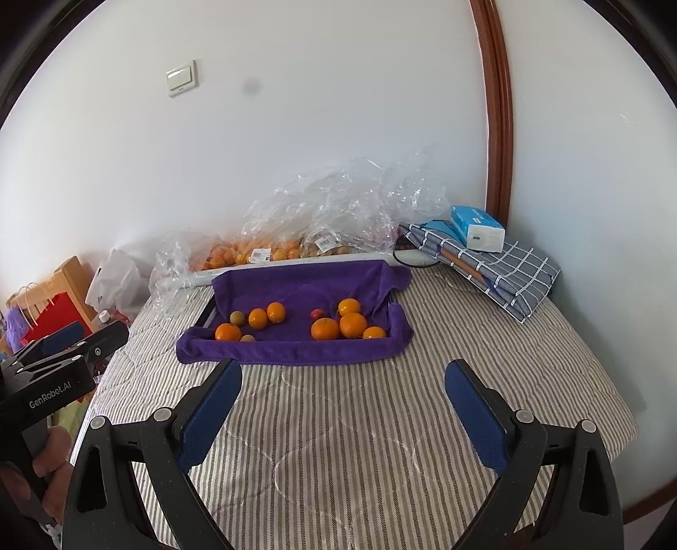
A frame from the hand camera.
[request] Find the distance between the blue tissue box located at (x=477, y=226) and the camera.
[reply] Somewhere near 18.4 inches.
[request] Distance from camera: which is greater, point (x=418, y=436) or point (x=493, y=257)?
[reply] It's point (x=493, y=257).
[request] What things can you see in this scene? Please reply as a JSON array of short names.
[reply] ["orange fruits", "small red fruit", "small brownish-green round items", "purple cloth", "clear plastic bags", "blue and white box", "dark checkered cloth", "light switch", "white plastic bag", "black gripper arms", "hand"]
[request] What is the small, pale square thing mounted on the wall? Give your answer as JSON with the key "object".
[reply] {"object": "light switch"}
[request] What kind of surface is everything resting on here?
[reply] A striped, quilted mattress or pad
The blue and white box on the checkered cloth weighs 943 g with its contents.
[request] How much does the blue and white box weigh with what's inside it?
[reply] 943 g
